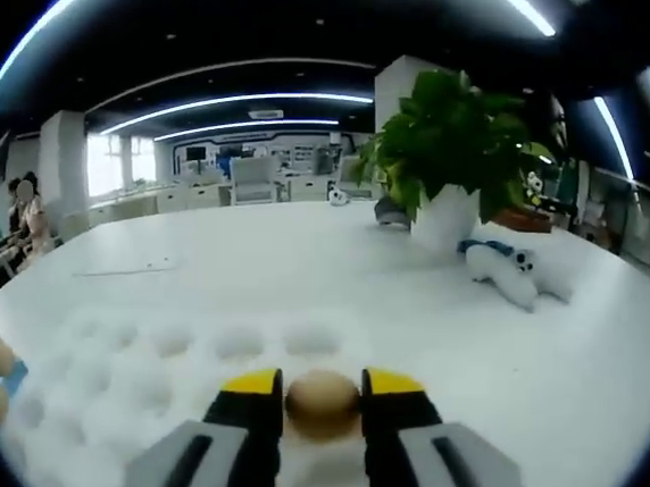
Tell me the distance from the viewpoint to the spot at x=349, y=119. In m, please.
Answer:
5.854
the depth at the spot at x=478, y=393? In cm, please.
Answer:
12.3
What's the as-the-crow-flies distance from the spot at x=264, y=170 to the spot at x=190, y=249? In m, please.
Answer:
2.067
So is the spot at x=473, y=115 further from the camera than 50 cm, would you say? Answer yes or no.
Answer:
no
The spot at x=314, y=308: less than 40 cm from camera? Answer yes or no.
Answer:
yes
